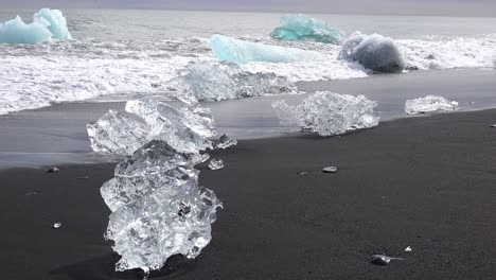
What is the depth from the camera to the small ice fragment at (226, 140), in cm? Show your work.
Edges: (215, 142), (237, 142)
Physical span across the line of sight: about 19.2 cm
Apparent span = 237 - 215 = 22 px
Focal length: about 560 px
Depth = focal length * physical span / apparent span = 560 * 19.2 / 22 = 488.7 cm
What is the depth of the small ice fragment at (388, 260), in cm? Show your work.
Edges: (370, 259), (403, 259)
Physical span across the line of sight: about 14.0 cm
Apparent span = 403 - 370 = 33 px
Depth = focal length * physical span / apparent span = 560 * 14.0 / 33 = 237.6 cm
